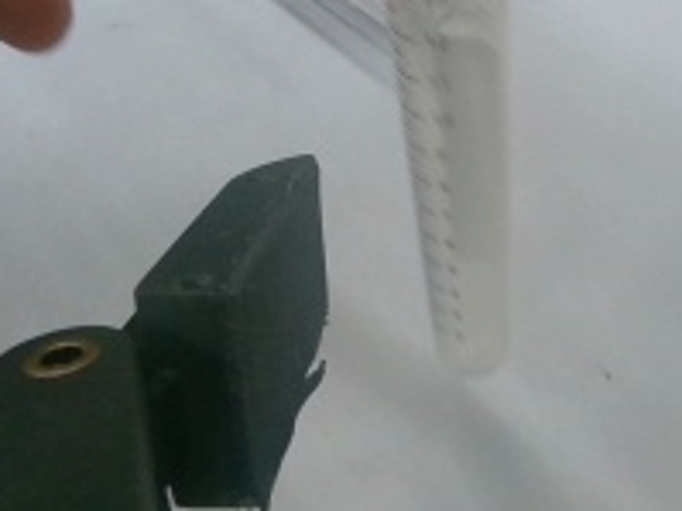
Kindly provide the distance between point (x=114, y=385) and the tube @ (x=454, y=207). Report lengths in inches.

2.4 in

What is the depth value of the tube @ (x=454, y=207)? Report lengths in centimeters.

11.5 cm

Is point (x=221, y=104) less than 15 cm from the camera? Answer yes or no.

no

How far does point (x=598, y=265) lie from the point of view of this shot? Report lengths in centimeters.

18.9 cm

